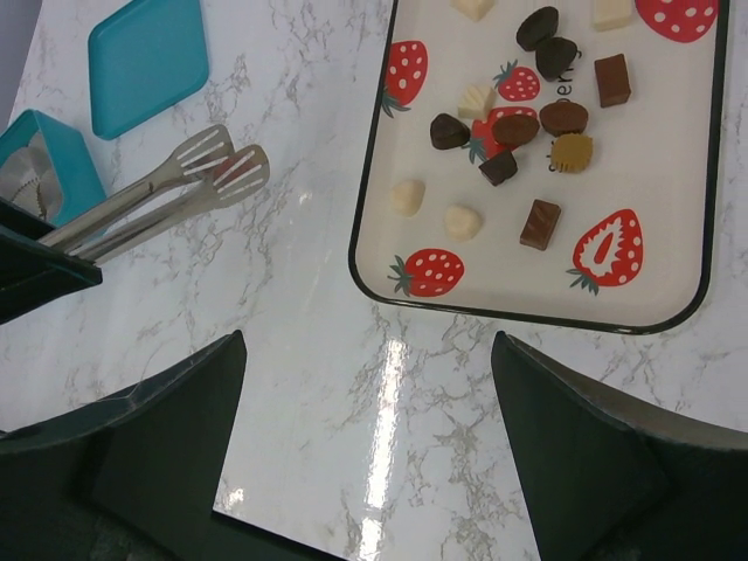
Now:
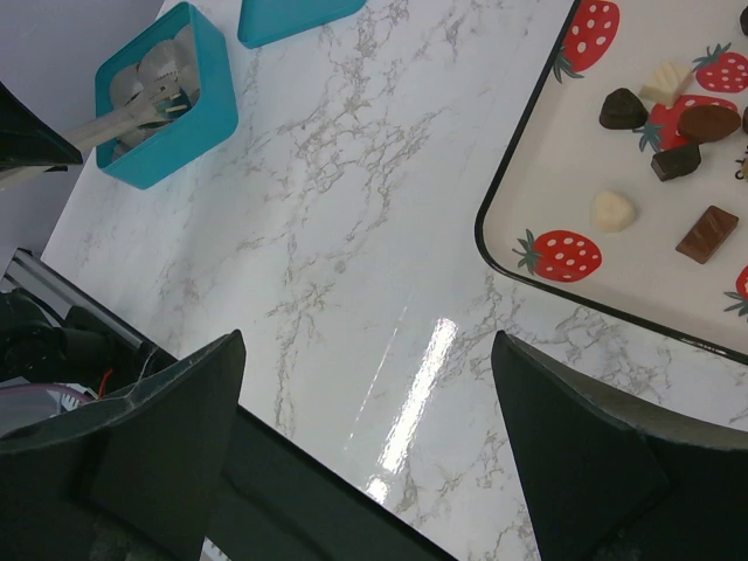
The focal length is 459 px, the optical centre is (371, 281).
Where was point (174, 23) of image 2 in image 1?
[25, 131]
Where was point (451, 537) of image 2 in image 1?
out of view
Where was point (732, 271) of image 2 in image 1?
[567, 251]
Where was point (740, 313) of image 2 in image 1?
[582, 286]
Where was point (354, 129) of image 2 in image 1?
hidden
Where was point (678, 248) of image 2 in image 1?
[521, 241]
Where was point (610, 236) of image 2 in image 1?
[466, 244]
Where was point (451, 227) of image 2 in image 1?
[331, 269]
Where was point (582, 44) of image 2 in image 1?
[402, 81]
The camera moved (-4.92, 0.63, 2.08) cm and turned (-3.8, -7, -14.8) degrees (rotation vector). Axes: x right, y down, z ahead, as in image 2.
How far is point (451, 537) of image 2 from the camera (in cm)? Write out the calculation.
In image 1: out of view, so can't triangulate
Estimated depth ≈ 34.5 cm
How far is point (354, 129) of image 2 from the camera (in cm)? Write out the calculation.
In image 1: hidden, so can't triangulate
Estimated depth ≈ 47.8 cm
